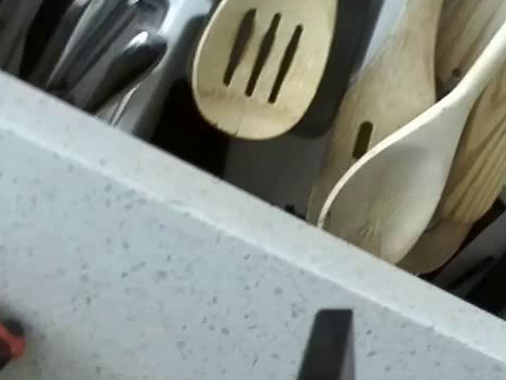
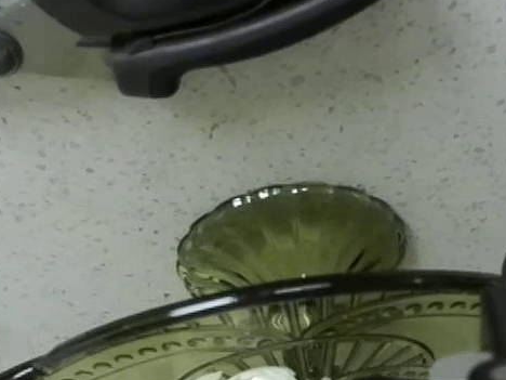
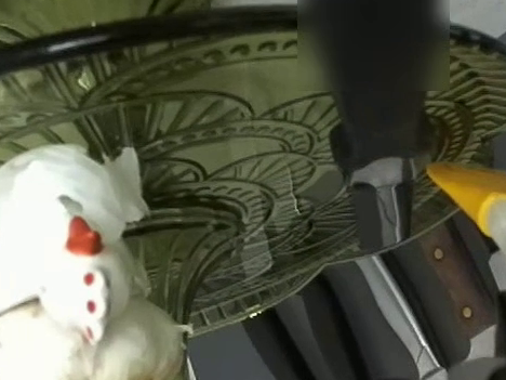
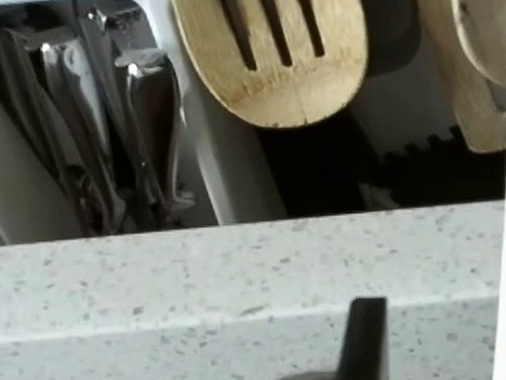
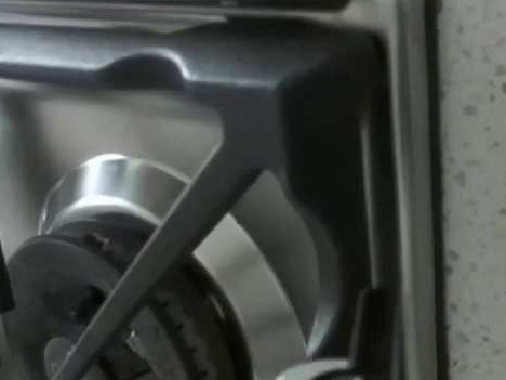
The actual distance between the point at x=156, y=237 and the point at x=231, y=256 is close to 0.08 m.
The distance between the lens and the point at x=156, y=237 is 0.23 m.
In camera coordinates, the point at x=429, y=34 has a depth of 0.20 m.
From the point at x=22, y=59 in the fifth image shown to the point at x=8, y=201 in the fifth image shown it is 0.14 m.
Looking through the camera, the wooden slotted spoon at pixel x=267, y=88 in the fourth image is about 0.27 m away.
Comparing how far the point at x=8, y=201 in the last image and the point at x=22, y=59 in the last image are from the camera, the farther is the point at x=8, y=201 in the last image.
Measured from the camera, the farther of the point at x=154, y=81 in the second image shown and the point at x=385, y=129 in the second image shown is the point at x=385, y=129 in the second image shown.
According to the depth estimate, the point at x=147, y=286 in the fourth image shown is 0.24 m from the camera.
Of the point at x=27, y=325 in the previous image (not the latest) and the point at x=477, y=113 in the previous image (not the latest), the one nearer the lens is the point at x=27, y=325 in the previous image (not the latest).
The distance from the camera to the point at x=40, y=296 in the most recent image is 0.34 m.
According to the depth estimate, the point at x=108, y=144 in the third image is 0.24 m from the camera.
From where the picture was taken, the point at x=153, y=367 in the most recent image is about 0.31 m away.
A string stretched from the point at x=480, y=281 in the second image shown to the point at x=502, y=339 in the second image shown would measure 0.08 m.
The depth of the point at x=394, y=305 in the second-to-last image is 0.22 m.
